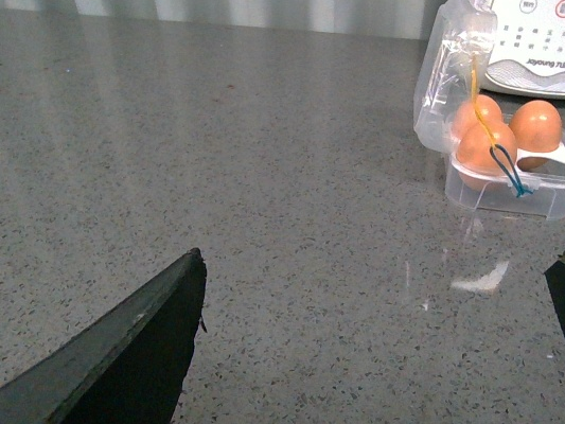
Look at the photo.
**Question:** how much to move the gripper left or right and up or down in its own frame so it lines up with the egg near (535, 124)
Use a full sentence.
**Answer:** The in-plane displacement from the gripper axis to the egg near (535, 124) amounts to 15.1 cm to the right and 6.5 cm down.

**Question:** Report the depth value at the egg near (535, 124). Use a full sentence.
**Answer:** The egg near (535, 124) has a depth from the camera of 34.0 cm.

